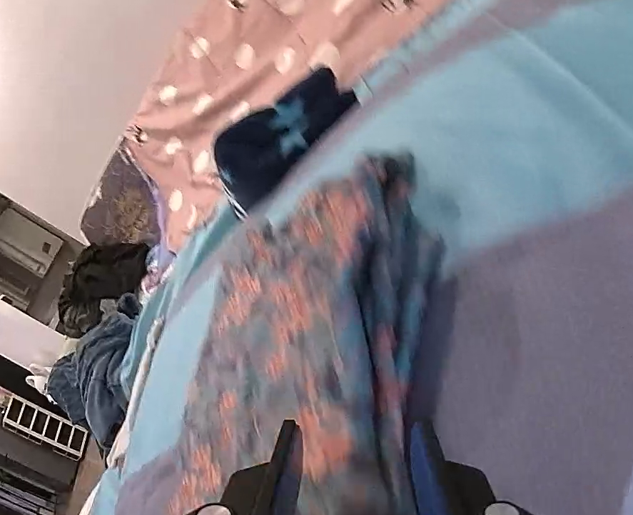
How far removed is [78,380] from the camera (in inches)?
45.62

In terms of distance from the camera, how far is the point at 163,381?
51.0 centimetres

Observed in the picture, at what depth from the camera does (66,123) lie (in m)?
1.559

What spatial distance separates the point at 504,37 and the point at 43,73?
1.761 meters

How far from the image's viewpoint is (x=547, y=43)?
0.922 feet

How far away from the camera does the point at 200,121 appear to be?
4.109ft

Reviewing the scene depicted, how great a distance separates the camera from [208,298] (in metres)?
0.520

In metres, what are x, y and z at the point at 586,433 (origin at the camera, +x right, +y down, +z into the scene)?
(0.086, 0.055, 0.113)

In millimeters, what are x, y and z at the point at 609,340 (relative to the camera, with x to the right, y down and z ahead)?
(101, 26, 125)

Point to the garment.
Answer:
[295, 314]

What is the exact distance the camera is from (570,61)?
0.245 m

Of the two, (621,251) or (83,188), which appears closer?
(621,251)

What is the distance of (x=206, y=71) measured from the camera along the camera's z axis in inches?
47.94

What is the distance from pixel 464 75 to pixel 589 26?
116 millimetres

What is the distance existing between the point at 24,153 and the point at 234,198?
168.0 cm

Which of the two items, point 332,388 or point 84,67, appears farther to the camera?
point 84,67

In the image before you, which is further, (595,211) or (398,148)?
(398,148)

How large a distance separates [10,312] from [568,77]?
3.599 m
